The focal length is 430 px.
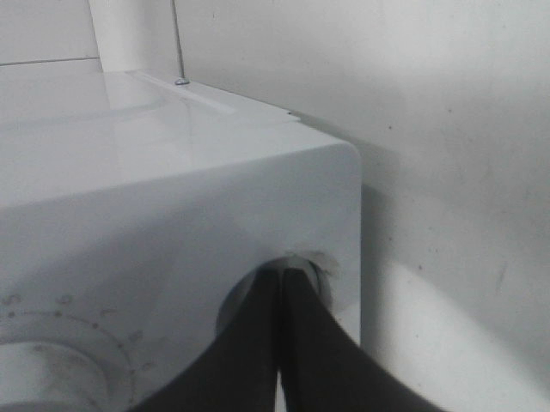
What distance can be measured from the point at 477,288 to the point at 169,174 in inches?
3.25

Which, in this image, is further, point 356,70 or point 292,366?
point 356,70

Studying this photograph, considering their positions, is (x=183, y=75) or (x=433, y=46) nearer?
(x=433, y=46)

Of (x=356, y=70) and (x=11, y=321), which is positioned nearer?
(x=11, y=321)

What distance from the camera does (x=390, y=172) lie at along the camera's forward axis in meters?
0.134

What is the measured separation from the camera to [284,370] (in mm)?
101

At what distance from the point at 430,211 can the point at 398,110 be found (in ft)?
0.100

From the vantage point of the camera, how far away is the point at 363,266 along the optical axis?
0.520 feet

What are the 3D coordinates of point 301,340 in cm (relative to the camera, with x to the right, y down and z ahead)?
(0.5, 2.9, 8.2)

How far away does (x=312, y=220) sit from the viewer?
0.381 ft

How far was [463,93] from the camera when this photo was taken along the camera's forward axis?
0.104m

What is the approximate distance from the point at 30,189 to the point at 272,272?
0.060 meters

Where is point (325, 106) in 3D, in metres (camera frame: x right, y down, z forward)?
(0.019, -0.031, 0.161)

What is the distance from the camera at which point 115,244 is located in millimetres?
94

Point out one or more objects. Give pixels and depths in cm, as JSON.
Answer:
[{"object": "round button", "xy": [323, 288], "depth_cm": 12.4}]

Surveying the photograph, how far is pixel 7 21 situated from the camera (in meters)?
0.747

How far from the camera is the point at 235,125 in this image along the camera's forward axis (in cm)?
14.2

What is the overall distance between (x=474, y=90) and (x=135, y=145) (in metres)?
0.090
